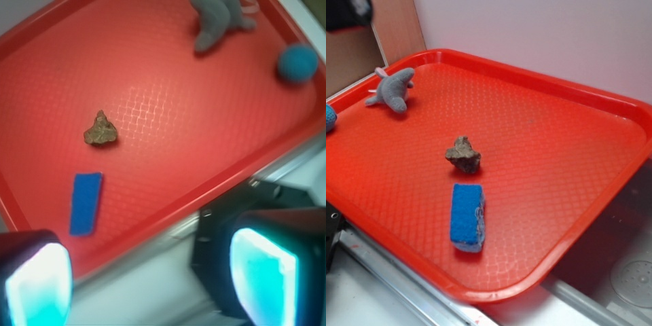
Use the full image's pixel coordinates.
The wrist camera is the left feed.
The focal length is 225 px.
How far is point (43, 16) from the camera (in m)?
0.27
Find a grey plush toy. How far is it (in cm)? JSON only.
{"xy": [215, 20], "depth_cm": 22.8}
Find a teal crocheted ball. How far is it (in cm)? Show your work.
Pixel: (298, 62)
Opposite edges: (277, 63), (318, 63)
Apparent span = 318 - 277 = 41 px
True span ≈ 4.3 cm
Depth = focal length · true span / apparent span = 225 · 4.3 / 41 = 23.6 cm
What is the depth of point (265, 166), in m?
0.24
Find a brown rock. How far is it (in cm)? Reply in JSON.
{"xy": [102, 131], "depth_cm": 23.7}
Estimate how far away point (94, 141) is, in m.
0.24
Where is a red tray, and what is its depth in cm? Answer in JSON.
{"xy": [28, 40], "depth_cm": 27.6}
